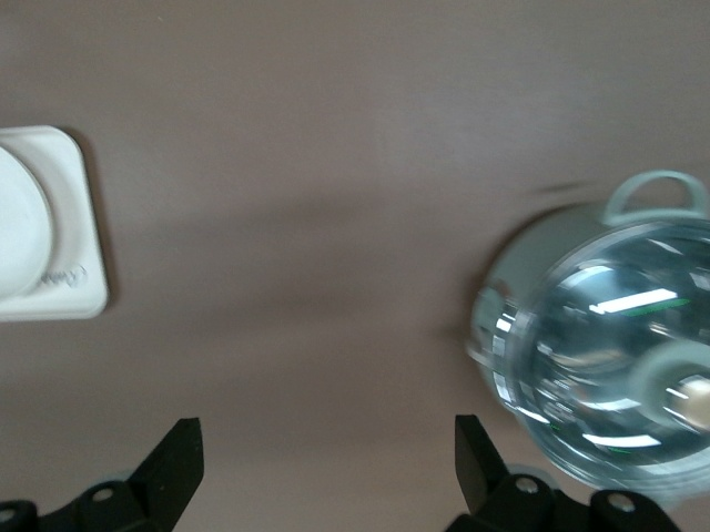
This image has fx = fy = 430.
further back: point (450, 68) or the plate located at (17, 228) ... The plate located at (17, 228).
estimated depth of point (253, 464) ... 0.552m.
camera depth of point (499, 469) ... 0.114m.
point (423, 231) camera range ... 0.463m.
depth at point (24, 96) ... 0.473m.
